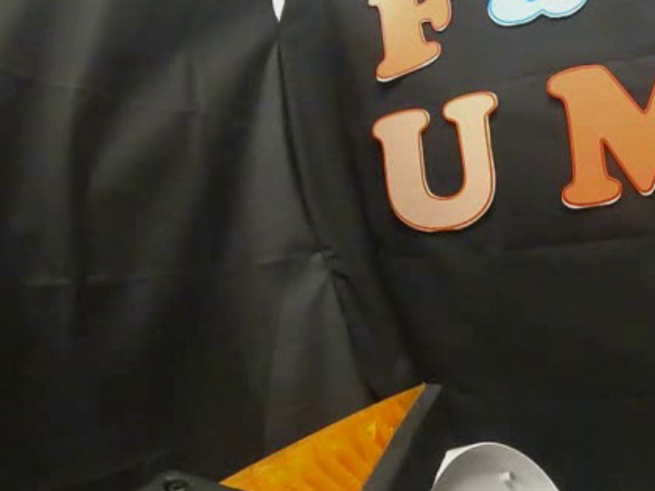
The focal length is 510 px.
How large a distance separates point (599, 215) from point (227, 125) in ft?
2.99

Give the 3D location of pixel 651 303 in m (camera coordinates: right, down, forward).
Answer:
(0.622, 0.151, 0.856)

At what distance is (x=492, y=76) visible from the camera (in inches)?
40.94

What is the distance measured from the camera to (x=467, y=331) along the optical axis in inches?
43.92

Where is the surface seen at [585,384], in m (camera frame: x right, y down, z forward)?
(0.514, 0.358, 0.951)

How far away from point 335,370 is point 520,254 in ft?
1.79

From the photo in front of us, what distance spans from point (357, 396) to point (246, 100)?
34.79 inches

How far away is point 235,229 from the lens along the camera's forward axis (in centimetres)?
119.6

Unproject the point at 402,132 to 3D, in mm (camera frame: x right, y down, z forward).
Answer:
(171, -305, 1182)

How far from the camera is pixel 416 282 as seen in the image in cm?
118.9

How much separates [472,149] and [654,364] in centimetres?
66.6

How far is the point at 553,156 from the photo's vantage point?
96.0 cm

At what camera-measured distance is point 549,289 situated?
0.98 metres

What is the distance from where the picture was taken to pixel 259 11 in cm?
140.9

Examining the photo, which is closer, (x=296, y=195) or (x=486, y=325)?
(x=486, y=325)

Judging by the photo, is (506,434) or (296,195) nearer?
(506,434)

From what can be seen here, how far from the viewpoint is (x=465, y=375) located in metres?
1.13

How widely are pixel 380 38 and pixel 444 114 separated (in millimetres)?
329

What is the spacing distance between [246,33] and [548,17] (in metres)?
0.85

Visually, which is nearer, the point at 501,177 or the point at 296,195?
the point at 501,177

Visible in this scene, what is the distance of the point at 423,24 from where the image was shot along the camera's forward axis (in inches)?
45.54
